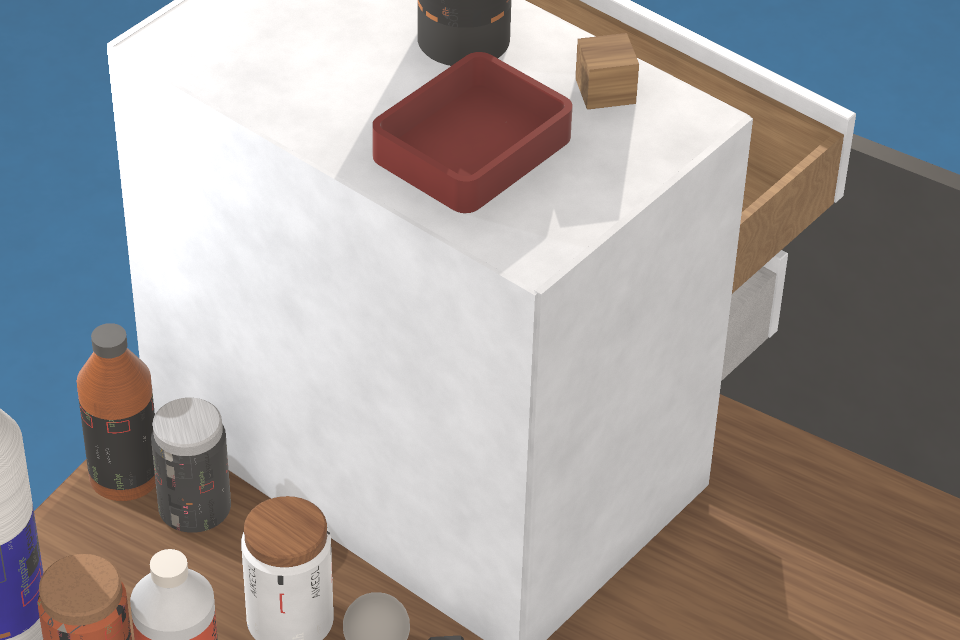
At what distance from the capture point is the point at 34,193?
13.086 ft

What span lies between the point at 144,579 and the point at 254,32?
45.5 centimetres

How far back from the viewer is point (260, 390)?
7.195ft

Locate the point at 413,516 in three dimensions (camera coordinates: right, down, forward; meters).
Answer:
(-0.056, 0.166, 2.139)

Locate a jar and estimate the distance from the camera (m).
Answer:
(83, 600), 2.019 m

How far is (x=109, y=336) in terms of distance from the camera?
217.8 centimetres

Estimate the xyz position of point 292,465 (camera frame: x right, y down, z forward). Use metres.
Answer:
(-0.165, 0.128, 2.227)

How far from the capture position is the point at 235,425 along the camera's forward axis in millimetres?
2255

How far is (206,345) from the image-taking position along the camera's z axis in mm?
2212

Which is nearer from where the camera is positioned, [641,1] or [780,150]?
[780,150]

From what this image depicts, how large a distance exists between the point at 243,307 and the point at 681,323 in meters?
0.369

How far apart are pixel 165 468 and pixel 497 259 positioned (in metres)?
0.457

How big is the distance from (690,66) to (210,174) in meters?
0.472

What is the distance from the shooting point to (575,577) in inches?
85.05

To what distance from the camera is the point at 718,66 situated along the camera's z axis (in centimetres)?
225.9

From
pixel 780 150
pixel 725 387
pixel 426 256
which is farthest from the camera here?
pixel 725 387

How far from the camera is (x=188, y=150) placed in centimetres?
206.0

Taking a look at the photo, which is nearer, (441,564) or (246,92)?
(246,92)
